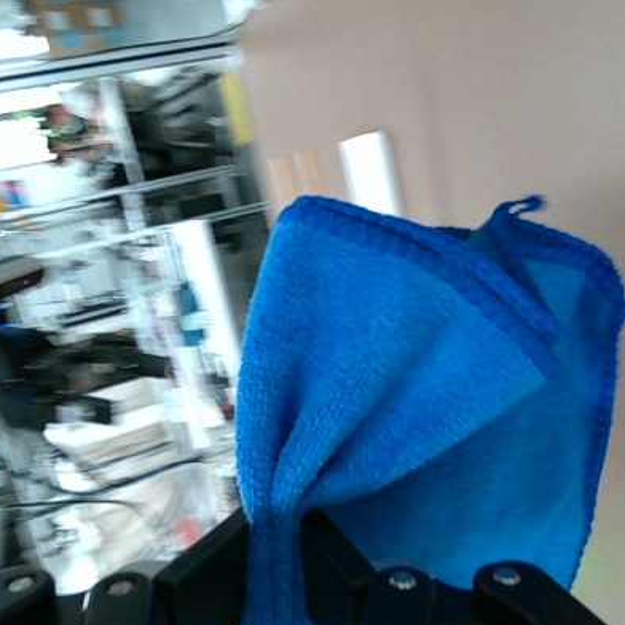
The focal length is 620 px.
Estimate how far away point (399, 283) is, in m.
0.140
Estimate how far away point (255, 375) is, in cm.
14.1
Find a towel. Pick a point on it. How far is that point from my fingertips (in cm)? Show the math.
Where the fingertips would meet: pixel (280, 530), depth: about 16.4 cm
Towel: pixel (423, 415), depth: about 13.7 cm
Forward = object depth - fingertip depth = 13.7 - 16.4 = -2.7 cm
Right of the fingertips: about 3.4 cm
Down from the fingertips: about -3.5 cm
Distance = sqrt(forward^2 + right^2 + down^2) = sqrt((-2.7)^2 + 3.4^2 + (-3.5)^2) = 5.6 cm
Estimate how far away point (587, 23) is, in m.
0.508
